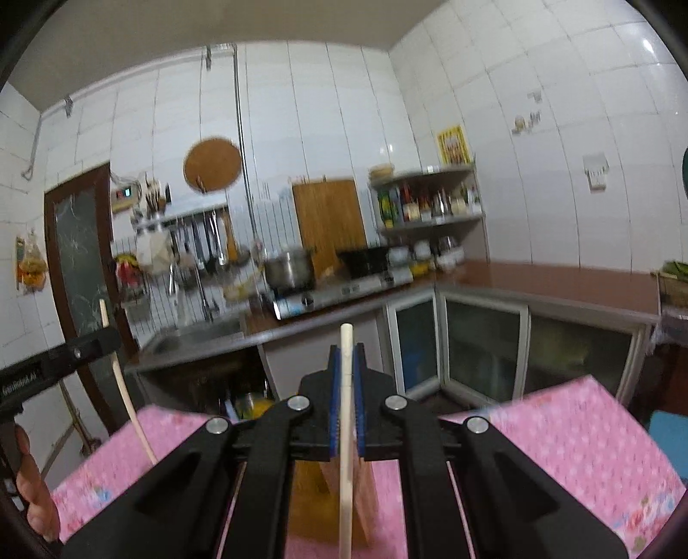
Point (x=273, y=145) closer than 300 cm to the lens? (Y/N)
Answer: Y
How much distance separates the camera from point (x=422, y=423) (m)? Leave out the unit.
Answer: 0.066
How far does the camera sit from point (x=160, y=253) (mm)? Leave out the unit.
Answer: 1144
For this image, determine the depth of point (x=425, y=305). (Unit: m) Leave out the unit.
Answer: 1.314
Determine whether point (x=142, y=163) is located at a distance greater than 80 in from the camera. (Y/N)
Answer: N
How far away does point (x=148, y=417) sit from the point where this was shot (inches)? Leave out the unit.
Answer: 17.6
